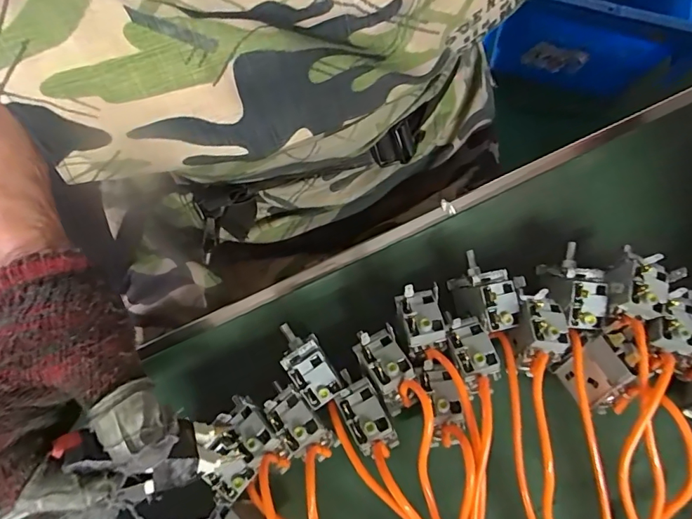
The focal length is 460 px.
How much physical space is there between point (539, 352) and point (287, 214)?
8.39 inches

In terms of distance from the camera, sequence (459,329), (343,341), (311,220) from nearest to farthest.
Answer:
(459,329) < (343,341) < (311,220)

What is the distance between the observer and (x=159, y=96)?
0.690 feet

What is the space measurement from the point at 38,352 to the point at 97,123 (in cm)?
11.4

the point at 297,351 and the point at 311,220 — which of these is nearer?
the point at 297,351

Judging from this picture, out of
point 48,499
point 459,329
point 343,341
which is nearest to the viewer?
point 48,499

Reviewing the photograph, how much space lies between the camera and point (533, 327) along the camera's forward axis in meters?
0.281

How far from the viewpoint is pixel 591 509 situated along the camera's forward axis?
12.07 inches

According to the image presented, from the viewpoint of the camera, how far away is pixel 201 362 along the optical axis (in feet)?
1.129

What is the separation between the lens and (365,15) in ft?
0.604

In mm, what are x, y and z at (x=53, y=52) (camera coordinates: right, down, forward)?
(-118, -84, 185)

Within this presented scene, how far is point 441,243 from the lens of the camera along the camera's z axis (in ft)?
1.123

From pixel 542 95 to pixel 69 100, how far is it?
130.5 centimetres

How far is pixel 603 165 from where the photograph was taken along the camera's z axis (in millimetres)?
417

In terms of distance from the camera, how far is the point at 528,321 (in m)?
0.285

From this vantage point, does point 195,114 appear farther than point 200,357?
No

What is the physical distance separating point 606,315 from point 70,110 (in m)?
0.317

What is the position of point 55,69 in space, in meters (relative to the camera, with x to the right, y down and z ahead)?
(-0.120, -0.079, 0.190)

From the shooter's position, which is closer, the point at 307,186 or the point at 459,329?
the point at 459,329

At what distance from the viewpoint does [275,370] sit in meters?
0.343

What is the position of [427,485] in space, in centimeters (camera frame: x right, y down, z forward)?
(4.7, 13.1, 26.6)

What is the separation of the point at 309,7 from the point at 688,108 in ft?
1.083

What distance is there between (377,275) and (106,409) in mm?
194
